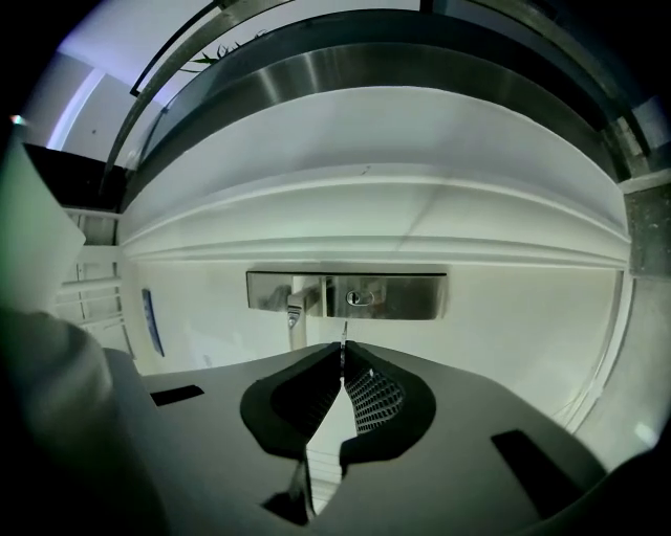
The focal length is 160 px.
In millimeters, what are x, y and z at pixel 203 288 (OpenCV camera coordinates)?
(-315, 50, 305)

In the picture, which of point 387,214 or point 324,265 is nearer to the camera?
point 387,214

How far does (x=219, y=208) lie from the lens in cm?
21.8

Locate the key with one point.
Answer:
(344, 333)

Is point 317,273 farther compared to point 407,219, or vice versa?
point 317,273

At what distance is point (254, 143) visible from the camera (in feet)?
0.708

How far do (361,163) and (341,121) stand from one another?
0.085 m

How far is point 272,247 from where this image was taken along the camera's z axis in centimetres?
22.0

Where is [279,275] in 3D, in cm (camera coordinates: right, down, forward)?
(-9.6, 1.5, 25.0)

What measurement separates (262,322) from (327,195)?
0.816ft

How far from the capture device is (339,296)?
9.05 inches

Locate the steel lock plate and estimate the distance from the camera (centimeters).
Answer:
[415, 296], 20.7 centimeters

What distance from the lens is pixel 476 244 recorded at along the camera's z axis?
16.4 cm

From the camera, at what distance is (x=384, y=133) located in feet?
0.560

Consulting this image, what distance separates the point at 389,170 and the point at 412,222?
0.067 m

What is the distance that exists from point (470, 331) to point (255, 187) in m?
0.391

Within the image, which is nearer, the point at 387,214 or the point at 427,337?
the point at 387,214

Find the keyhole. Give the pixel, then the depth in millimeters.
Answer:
(361, 298), 223 millimeters

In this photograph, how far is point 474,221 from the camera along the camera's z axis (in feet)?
0.504

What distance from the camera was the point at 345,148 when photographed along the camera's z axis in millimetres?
182
